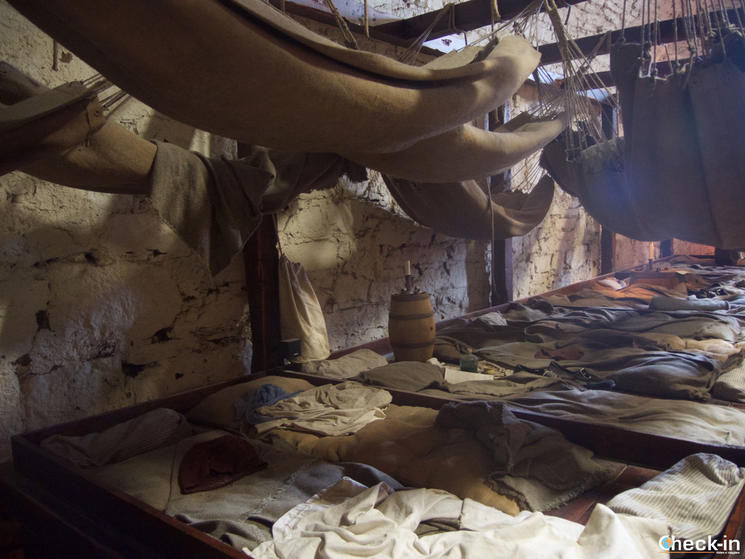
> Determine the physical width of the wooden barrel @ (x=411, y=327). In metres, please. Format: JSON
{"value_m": 0.25}
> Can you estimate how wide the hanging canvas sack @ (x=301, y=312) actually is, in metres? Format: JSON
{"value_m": 0.23}
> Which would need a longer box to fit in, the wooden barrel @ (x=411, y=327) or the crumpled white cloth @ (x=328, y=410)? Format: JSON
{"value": "crumpled white cloth"}
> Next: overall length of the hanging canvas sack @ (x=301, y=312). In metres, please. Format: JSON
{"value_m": 0.59}
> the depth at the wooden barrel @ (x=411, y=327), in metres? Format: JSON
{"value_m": 3.59}
